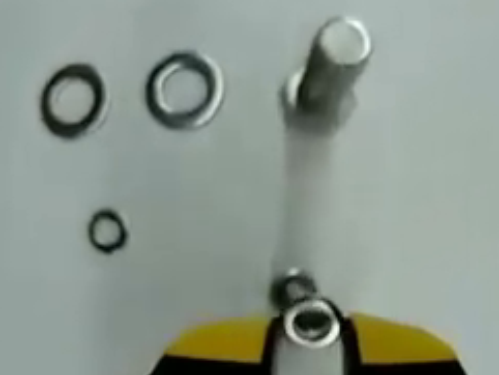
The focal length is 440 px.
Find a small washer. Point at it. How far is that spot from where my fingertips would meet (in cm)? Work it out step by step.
Where the fingertips would meet: at (306, 328), depth ≈ 12.5 cm
Small washer: at (199, 65), depth ≈ 19.7 cm
Ahead = object depth - fingertip depth = 19.7 - 12.5 = 7.2 cm
Right of the fingertips ≈ -4.7 cm
Down from the fingertips ≈ -9.0 cm
Distance = sqrt(ahead^2 + right^2 + down^2) = sqrt(7.2^2 + (-4.7)^2 + (-9.0)^2) = 12.4 cm
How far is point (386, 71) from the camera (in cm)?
20.4
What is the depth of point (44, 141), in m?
0.183
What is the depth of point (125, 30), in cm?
19.9
